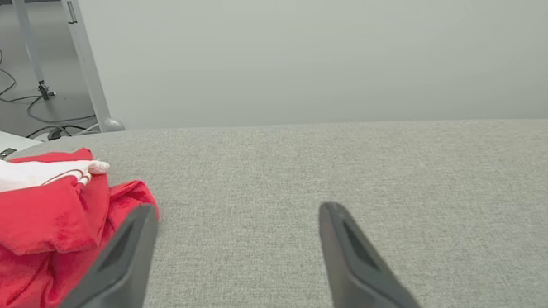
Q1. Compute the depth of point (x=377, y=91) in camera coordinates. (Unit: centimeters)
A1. Around 64.8 centimeters

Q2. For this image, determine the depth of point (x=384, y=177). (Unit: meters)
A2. Around 0.346 meters

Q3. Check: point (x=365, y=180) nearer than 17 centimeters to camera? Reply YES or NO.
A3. NO

